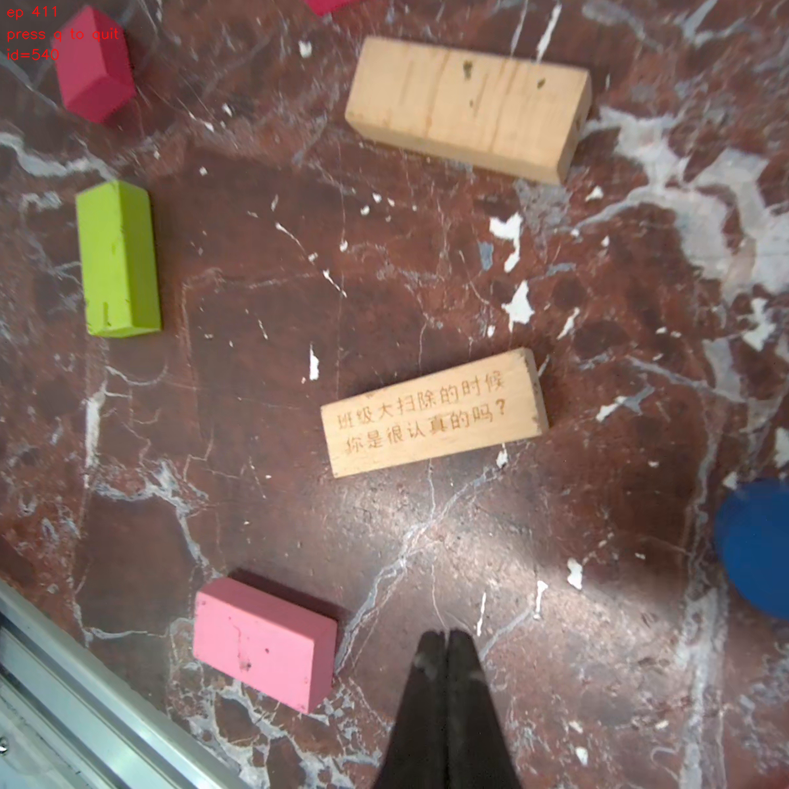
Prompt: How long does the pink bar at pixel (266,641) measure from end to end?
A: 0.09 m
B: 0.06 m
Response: B

